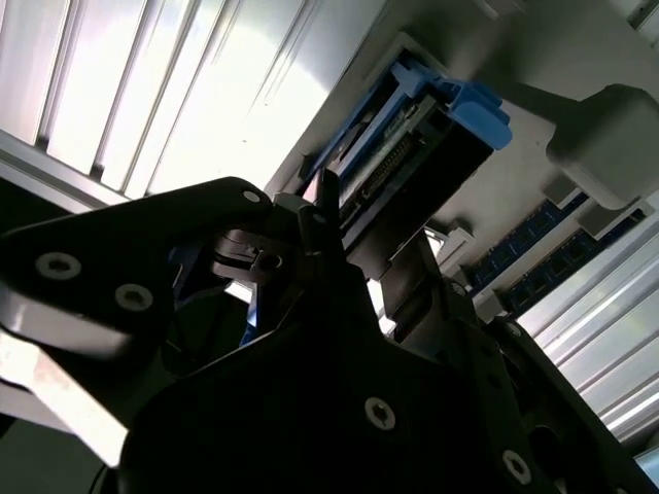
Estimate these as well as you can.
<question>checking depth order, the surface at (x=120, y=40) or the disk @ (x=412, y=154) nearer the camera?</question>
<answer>disk @ (x=412, y=154)</answer>
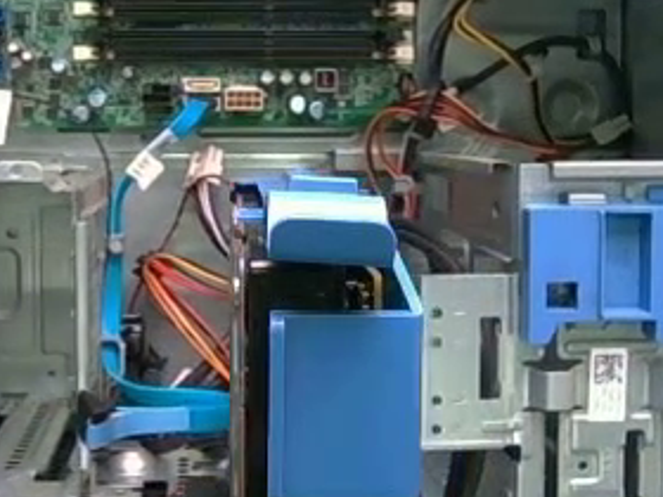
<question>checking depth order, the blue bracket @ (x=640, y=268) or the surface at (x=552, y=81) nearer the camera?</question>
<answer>blue bracket @ (x=640, y=268)</answer>
